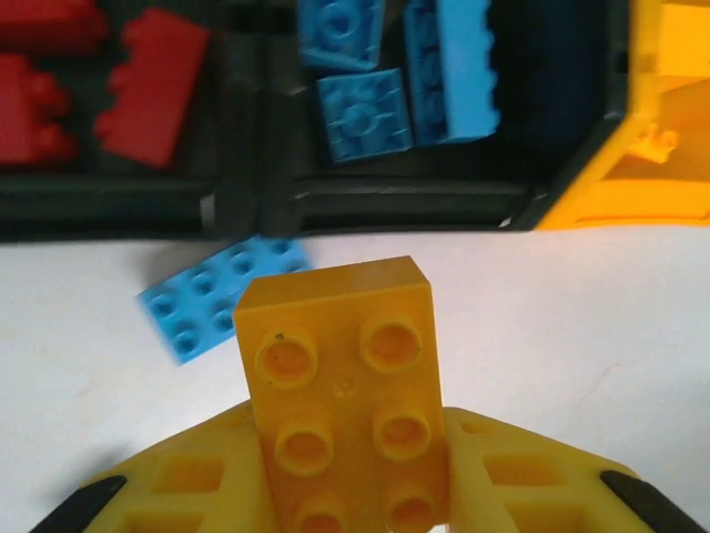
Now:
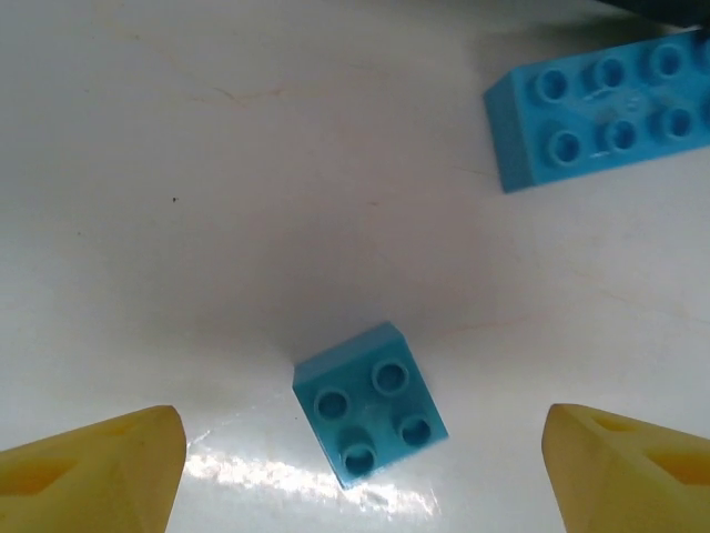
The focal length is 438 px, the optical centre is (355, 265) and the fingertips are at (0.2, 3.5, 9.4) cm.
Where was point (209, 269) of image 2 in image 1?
out of view
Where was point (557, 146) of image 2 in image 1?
[180, 342]
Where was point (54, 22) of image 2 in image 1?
out of view
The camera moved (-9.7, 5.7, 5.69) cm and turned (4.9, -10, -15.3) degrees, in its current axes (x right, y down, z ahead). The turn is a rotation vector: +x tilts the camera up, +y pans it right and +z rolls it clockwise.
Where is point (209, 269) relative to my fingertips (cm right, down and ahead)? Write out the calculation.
Match in image 1: out of view, so can't triangulate
Depth by eye ≈ 12.5 cm
Right of the camera = (x - centre x) × depth / focal length = (209 - 355) × 12.5 / 438 = -4.2 cm
Down from the camera = (y - centre y) × depth / focal length = (269 - 265) × 12.5 / 438 = 0.1 cm
From the fingertips = (right, down, depth) - fingertips = (-4.2, 0.1, 12.5) - (0.2, 3.5, 9.4) = (-4.4, -3.4, 3.1) cm
If I closed now, would that point be between the fingertips? no
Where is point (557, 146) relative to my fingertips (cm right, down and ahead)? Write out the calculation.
Match in image 1: (180, 342)
Lens distortion: small
Corrected for the turn = (180, 342) rotated by (-4.9, 10, 15.3) degrees = (243, 338)
Shift in x = 243 - 557 = -314 px
Pixels from centre = 243 - 355 = -112 px
Depth = (focal length × move right - pixels from centre × move ahead) / shift = (438 × (-9.7) - (-112) × 5.69) / (-314) = (-4248.6 - (-637.28)) / (-314) = -3611.32 / (-314) = 11.5 cm
Right of the camera = (x - centre x) × depth / focal length = (557 - 355) × 11.5 / 438 = 5.3 cm
Down from the camera = (y - centre y) × depth / focal length = (146 - 265) × 11.5 / 438 = -3.1 cm
From the fingertips = (right, down, depth) - fingertips = (5.3, -3.1, 11.5) - (0.2, 3.5, 9.4) = (5.1, -6.6, 2.1) cm
If I closed now, would that point be between the fingertips? no
